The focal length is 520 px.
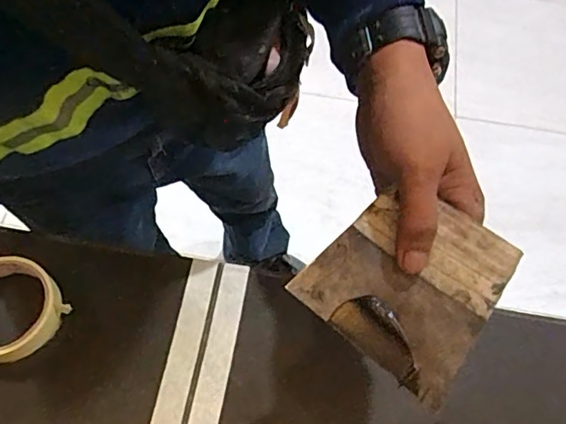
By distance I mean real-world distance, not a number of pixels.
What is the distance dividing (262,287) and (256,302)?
1.6cm

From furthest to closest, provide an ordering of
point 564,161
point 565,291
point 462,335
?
point 564,161
point 565,291
point 462,335

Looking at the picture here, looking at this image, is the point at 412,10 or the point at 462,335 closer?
the point at 462,335

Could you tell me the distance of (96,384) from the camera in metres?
0.440

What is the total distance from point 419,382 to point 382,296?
0.171 ft

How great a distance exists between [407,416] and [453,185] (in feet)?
0.771

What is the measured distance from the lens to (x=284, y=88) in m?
0.403

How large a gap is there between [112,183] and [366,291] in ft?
1.476

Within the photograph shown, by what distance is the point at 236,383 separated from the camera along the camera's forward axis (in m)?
0.441

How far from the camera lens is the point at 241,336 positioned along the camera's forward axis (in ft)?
1.512

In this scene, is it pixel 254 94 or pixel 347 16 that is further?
pixel 254 94

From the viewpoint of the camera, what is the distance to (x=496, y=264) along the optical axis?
29.3cm

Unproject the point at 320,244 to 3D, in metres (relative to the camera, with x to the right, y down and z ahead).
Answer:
(0.109, 0.094, 1.514)

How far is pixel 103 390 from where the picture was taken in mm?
438

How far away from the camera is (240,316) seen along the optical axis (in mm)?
469

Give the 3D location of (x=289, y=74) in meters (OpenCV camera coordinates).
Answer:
(0.005, -0.108, 0.412)

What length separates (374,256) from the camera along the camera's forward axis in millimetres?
314

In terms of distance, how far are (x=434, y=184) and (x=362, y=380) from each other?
0.228 meters

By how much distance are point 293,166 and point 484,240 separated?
127.1 cm

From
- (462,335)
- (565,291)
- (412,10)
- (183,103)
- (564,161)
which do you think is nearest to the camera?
(462,335)

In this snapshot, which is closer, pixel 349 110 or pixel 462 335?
pixel 462 335

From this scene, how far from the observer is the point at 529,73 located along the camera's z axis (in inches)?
70.59

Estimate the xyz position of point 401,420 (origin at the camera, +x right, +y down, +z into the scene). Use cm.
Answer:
(10.1, 17.8, 43.8)
